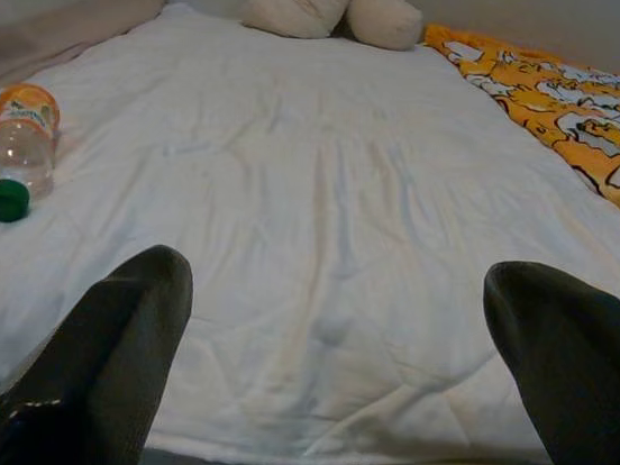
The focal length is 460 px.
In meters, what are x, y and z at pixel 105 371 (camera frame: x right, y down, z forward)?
(-0.027, 0.018, 0.060)

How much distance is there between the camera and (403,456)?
1.038 feet

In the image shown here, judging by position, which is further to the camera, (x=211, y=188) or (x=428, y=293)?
(x=211, y=188)

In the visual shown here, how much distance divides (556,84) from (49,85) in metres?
1.055

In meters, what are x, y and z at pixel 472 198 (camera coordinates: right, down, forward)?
(0.183, -0.038, 0.515)

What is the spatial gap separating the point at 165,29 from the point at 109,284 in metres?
1.057

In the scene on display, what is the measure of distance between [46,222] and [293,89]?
0.495m

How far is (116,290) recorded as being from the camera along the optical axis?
2.92 inches

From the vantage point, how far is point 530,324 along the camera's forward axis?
0.085m

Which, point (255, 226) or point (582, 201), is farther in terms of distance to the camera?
point (582, 201)

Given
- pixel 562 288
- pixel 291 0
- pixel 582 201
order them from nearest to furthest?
pixel 562 288 → pixel 582 201 → pixel 291 0

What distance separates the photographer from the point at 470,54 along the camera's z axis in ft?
3.994

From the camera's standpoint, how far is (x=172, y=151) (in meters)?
0.487

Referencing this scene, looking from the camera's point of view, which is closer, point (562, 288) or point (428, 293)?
point (562, 288)

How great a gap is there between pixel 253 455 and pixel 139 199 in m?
0.237

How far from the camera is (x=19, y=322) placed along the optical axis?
0.295 m

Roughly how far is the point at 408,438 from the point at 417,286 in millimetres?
116

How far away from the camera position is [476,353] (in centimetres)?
33.9

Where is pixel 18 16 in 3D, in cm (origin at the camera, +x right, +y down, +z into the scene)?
(-42.0, -31.2, 65.3)

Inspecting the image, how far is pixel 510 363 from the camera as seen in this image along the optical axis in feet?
0.311

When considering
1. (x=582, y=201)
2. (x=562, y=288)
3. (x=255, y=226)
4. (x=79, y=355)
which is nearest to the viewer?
(x=79, y=355)

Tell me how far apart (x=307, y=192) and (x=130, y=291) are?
0.393m

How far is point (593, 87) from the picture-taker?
3.754 feet
